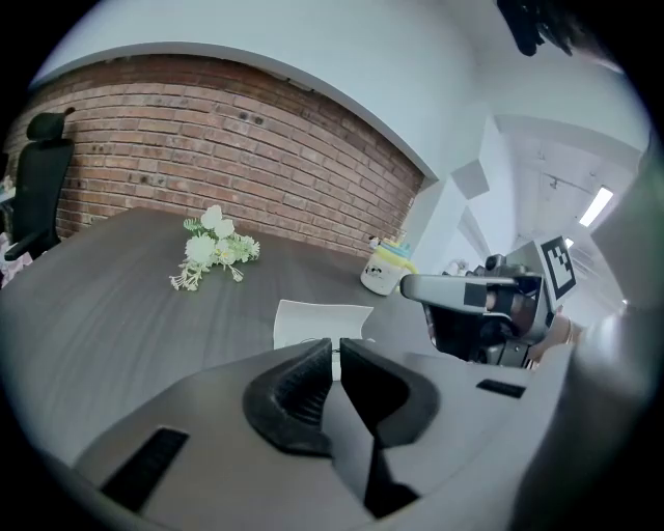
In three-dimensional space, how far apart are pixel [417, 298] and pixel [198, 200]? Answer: 82.1 centimetres
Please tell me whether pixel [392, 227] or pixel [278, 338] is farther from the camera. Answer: Pixel [392, 227]
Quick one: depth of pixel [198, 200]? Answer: 52.5 centimetres
